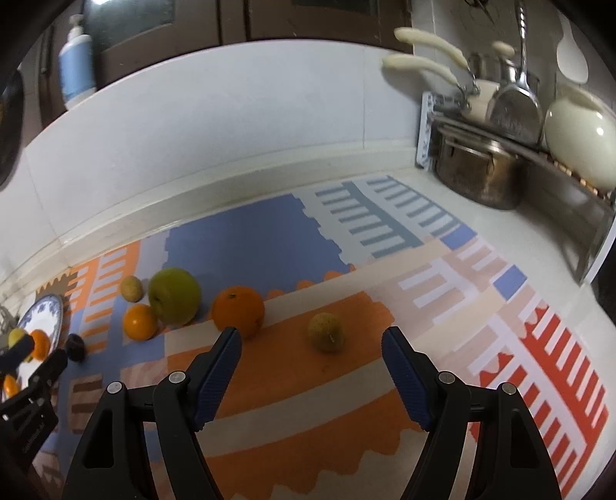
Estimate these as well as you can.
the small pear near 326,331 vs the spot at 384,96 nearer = the small pear near 326,331
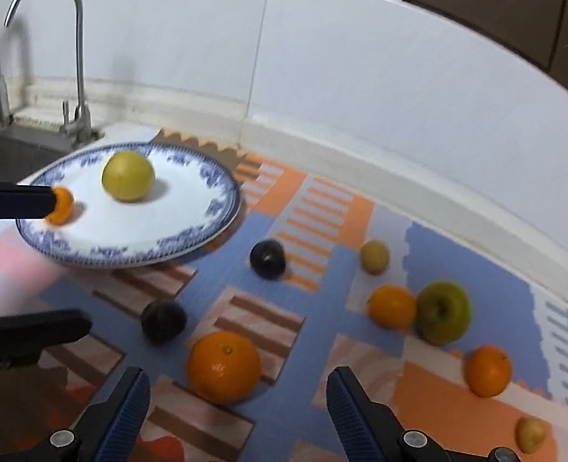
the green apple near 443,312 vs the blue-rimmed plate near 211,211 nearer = the green apple
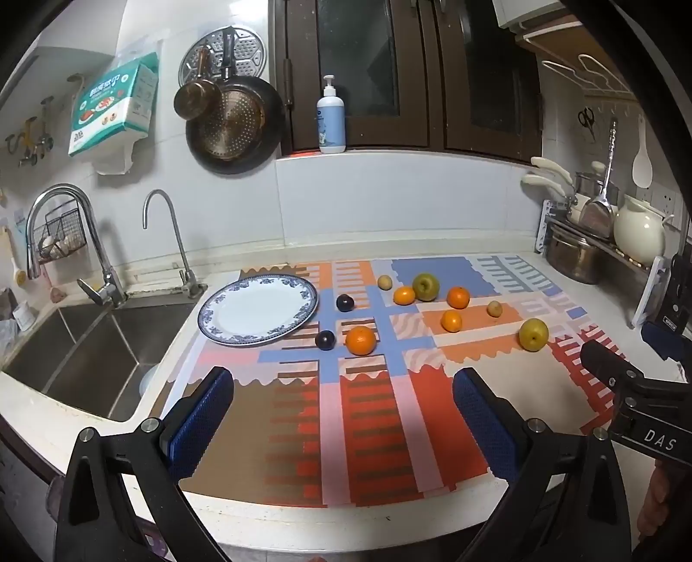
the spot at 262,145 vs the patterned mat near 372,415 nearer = the patterned mat near 372,415
